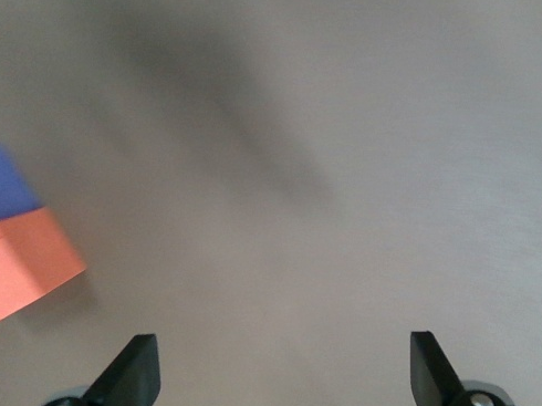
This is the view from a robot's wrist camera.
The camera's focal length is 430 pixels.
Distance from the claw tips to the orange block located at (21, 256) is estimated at 24.5 centimetres.
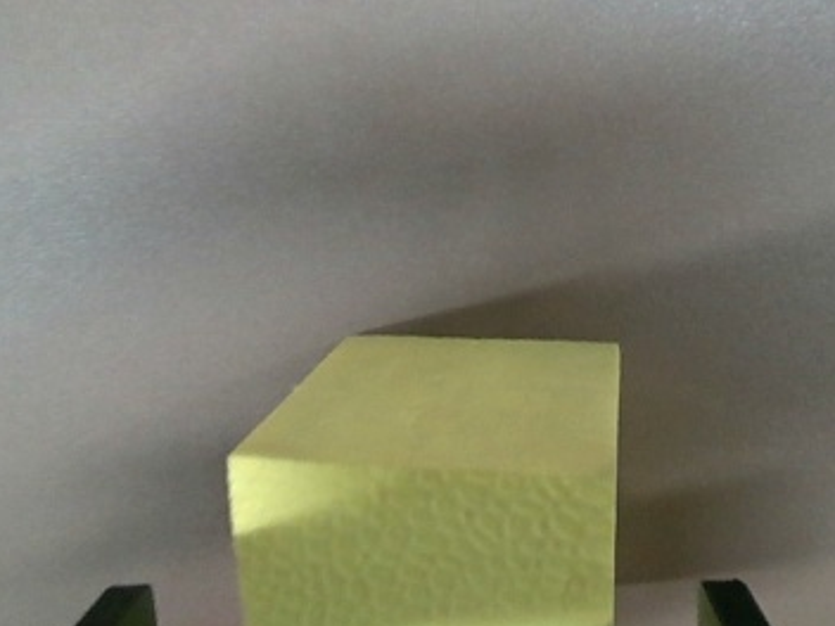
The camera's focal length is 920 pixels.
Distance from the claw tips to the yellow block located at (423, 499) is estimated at 4.1 centimetres.
